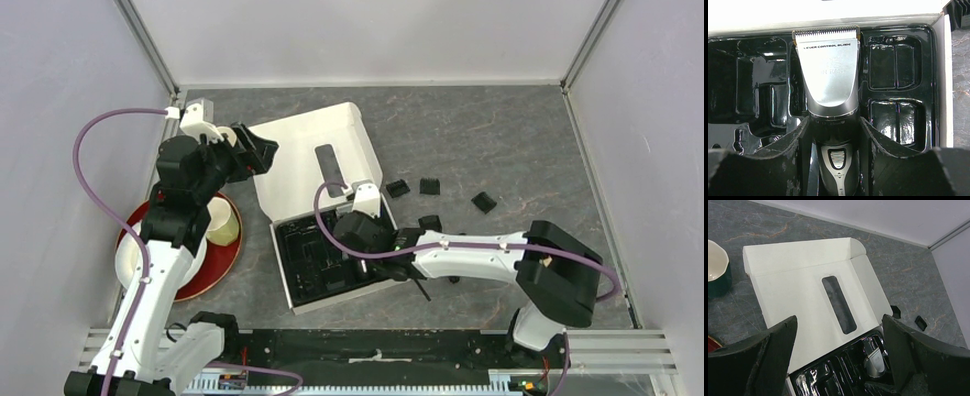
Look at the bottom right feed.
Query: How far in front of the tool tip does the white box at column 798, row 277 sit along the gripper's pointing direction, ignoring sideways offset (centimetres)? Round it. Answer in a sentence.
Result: It's 19 cm.
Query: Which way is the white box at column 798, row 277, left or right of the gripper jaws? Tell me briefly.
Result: Should be left.
